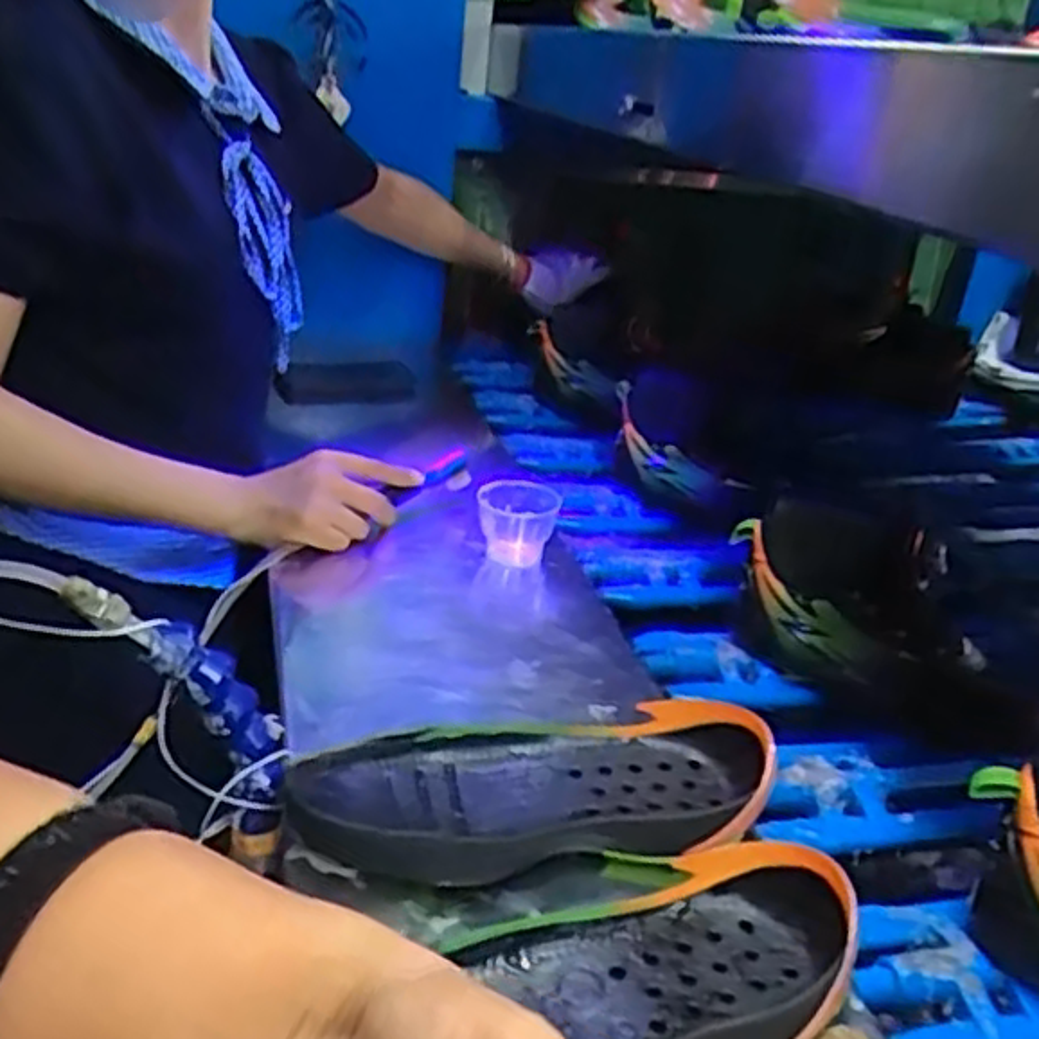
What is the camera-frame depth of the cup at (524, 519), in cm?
79.5
